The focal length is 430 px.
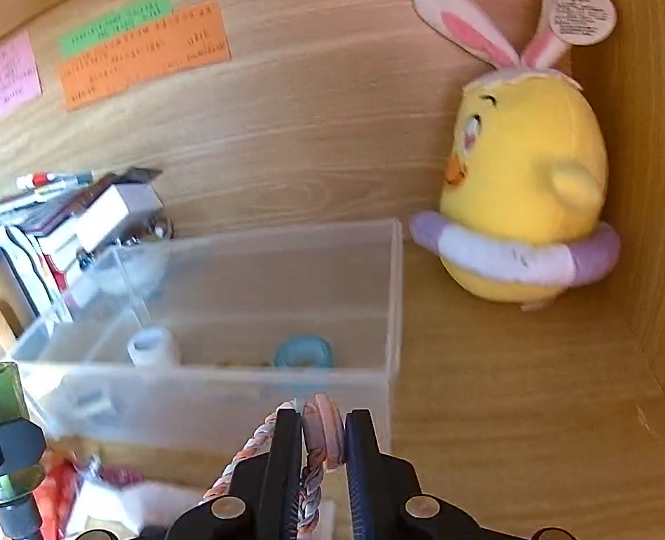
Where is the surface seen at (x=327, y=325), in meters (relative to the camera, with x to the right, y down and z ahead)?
(-0.004, 0.043, 0.337)

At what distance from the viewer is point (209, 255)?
0.346m

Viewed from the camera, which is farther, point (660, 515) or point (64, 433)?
point (64, 433)

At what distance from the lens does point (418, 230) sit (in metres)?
0.304

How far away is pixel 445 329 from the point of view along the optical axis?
31.2 centimetres

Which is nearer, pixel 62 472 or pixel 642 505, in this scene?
pixel 642 505

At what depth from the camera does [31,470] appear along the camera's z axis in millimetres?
128

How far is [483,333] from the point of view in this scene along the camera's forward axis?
0.301 meters

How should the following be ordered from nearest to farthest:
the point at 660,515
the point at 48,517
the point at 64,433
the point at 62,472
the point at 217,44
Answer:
the point at 660,515 → the point at 48,517 → the point at 62,472 → the point at 64,433 → the point at 217,44

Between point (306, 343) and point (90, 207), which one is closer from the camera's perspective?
point (306, 343)

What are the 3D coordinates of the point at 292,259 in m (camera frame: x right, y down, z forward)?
(-0.031, -0.009, 0.337)

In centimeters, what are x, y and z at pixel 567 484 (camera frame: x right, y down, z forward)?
(12.5, 10.8, 18.3)

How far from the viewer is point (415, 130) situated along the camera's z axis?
39.0 centimetres

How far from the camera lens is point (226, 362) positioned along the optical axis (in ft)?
1.035

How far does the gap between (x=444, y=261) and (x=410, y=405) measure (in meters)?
0.109

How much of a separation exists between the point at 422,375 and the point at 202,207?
30.3cm

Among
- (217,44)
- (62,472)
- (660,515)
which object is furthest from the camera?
(217,44)

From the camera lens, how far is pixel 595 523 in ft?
0.519

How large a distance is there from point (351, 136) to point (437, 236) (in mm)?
170

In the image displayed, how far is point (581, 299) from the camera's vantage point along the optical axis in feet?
1.030

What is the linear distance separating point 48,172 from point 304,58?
0.344 metres

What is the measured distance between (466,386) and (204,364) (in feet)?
0.635

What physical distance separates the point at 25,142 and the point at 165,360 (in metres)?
0.379
